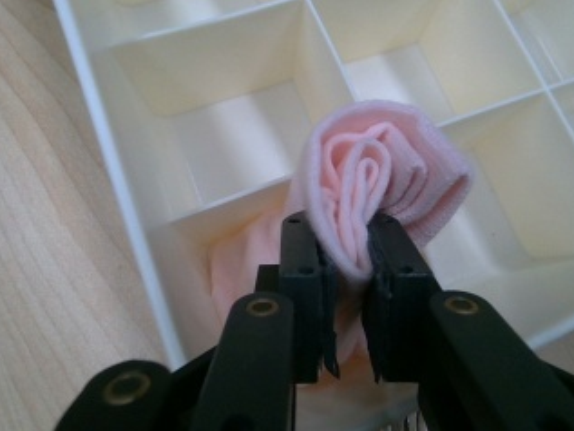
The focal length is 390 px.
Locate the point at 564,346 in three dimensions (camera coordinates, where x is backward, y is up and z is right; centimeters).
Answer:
(-15.4, -5.3, 11.3)

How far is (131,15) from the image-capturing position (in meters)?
0.176

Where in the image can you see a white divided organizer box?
(145, 134)

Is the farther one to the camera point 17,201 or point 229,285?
point 17,201

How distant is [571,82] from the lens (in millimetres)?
127

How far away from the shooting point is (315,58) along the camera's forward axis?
13.7cm

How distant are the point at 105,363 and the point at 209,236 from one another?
0.065 meters

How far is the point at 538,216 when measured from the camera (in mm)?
147

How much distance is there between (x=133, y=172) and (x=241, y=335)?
0.164ft

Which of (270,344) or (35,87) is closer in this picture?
(270,344)

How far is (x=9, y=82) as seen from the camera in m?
0.167

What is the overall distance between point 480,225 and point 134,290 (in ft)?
0.465

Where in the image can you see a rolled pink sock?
(373, 176)

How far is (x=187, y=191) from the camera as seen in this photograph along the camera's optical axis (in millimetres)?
156

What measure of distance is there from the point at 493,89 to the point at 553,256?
6.9 centimetres

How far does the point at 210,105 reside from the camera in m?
0.167

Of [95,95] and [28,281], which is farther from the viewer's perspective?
[28,281]

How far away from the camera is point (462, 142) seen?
0.493 feet

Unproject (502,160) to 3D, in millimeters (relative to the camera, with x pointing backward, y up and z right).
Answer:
(-154, 22, 87)
